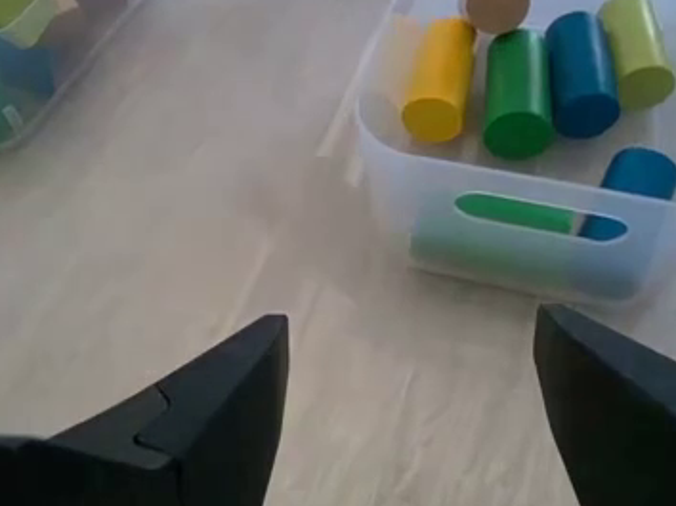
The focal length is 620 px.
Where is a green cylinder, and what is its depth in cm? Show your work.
Location: (516, 136)
Endpoints: (485, 94), (549, 94)
Apparent size = 549 - 485 = 64 px
Physical size ≈ 2.8 cm
Distance = focal length · physical size / apparent size = 620 · 2.8 / 64 = 27.1 cm
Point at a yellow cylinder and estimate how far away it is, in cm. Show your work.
Location: (436, 100)
Endpoints: (411, 75), (468, 84)
Apparent size = √((468 - 411)² + (84 - 75)²) = 58 px
Physical size ≈ 2.7 cm
Distance = focal length · physical size / apparent size = 620 · 2.7 / 58 = 28.9 cm
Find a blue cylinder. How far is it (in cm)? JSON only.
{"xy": [581, 56], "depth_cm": 29.1}
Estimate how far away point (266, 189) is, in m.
0.298
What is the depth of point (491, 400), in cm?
23.6
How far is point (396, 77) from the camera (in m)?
0.334
